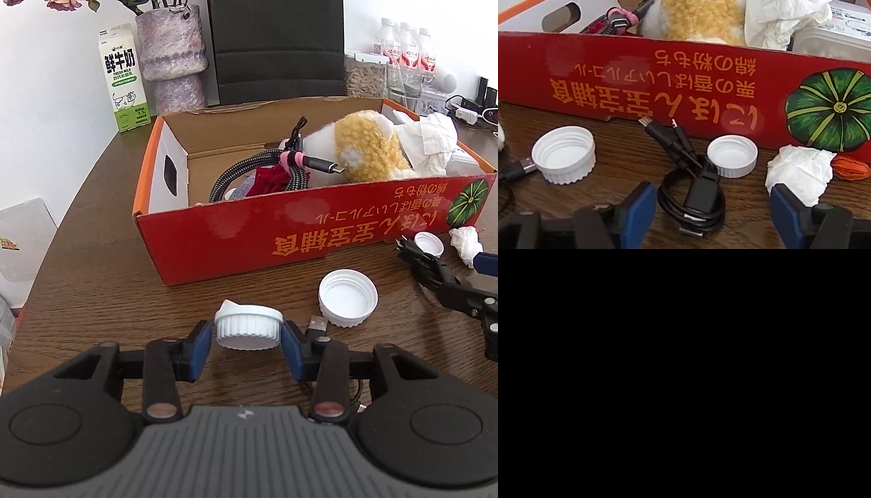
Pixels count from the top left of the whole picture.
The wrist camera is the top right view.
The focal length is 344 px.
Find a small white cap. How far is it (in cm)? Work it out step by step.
Position in the image: (732, 155)
Edge pixels: (706, 157), (757, 157)
Span in pixels = 757 - 706 = 51 px
Actual span: about 3.0 cm
Depth = focal length * actual span / span in pixels = 344 * 3.0 / 51 = 20.2 cm
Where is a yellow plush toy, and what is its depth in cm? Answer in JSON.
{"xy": [701, 6], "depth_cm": 21.5}
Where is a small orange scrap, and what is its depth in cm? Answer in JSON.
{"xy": [852, 167], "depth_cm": 19.0}
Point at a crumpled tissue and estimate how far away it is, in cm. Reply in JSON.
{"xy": [799, 173], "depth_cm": 17.5}
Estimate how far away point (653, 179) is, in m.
0.199
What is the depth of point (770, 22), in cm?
20.0
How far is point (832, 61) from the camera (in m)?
0.171
